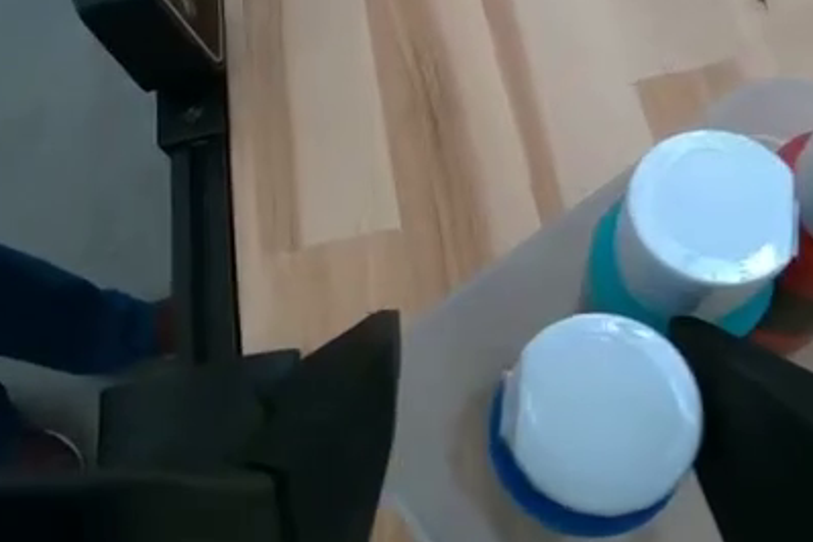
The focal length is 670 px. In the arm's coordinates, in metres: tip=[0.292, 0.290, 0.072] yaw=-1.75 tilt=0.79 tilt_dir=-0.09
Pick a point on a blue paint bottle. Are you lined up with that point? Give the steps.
Blue paint bottle: pixel (595, 424)
Spot straight below the gripper: (544, 419)
Offset right in the picture: about 0.007 m
Offset up in the picture: about -0.017 m
Picture right, in the arm's axes = (cos(yaw), sin(yaw)) = (cos(-1.75), sin(-1.75)) = (-0.178, -0.984)
Picture up, in the arm's axes = (-sin(yaw), cos(yaw)) = (0.984, -0.178)
Move = offset right * picture right + offset up * picture up = 0.007 * (-0.178, -0.984) + (-0.017) * (0.984, -0.178) = (-0.018, -0.004) m
Goal = tip + move = (0.292, 0.290) + (-0.018, -0.004) = (0.274, 0.286) m
Length of the move = sqrt((-0.018)^2 + (-0.004)^2) = 0.018 m
Lined up (within 0.02 m)? 0.018 < 0.02, so yes
